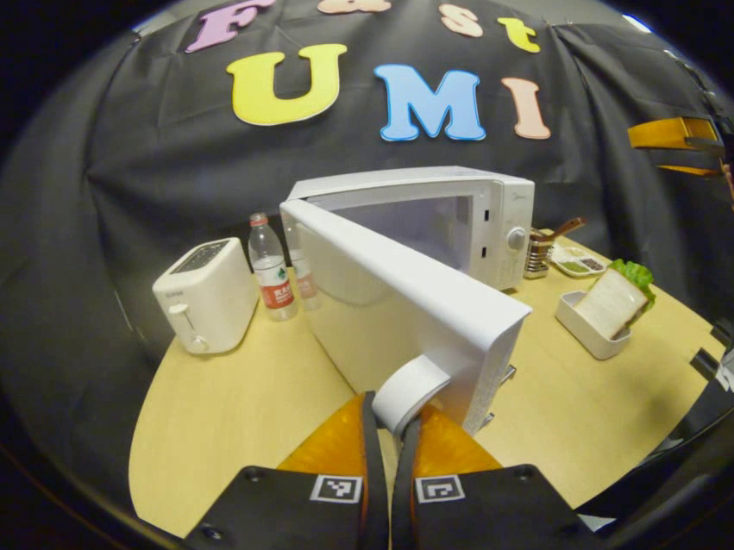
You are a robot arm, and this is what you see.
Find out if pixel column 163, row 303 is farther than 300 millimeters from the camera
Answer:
Yes.
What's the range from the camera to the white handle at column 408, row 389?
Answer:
Around 112 millimeters.
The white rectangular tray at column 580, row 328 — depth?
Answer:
Around 373 millimeters.
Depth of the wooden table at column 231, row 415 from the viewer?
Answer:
Around 324 millimeters.
